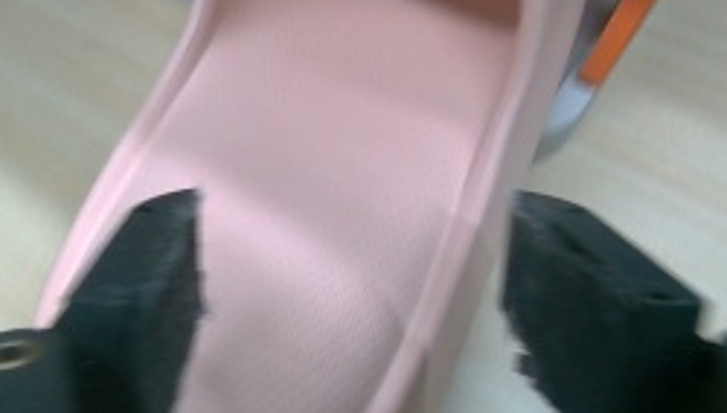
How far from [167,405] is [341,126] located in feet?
0.41

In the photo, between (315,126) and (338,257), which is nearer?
(338,257)

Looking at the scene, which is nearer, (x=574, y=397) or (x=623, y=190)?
(x=574, y=397)

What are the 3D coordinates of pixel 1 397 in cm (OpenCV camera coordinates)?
(-3.3, 1.7, 5.5)

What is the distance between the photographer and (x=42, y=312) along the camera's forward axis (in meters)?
0.15

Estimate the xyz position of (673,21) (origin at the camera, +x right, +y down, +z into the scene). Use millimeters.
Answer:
(108, -65, 233)

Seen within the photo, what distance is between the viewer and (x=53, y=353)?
0.201 ft

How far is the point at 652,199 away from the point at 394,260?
0.08m

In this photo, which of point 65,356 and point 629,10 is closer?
point 65,356

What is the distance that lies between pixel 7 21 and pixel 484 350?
18.9 cm

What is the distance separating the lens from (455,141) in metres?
0.19

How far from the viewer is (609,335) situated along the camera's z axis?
7.5 cm

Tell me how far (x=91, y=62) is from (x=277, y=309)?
0.355 feet

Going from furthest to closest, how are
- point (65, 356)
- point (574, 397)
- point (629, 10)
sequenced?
point (629, 10) → point (574, 397) → point (65, 356)

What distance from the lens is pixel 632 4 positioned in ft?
0.58

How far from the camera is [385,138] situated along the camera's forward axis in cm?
19.1

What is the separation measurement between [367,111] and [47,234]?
0.324 feet

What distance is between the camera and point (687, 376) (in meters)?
0.07

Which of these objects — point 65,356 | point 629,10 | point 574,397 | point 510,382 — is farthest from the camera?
point 629,10

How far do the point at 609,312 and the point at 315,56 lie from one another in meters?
0.15

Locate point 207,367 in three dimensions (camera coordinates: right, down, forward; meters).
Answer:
(-0.037, 0.038, 0.147)

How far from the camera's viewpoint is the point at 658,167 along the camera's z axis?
194 millimetres

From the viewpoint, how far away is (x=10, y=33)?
20.3cm
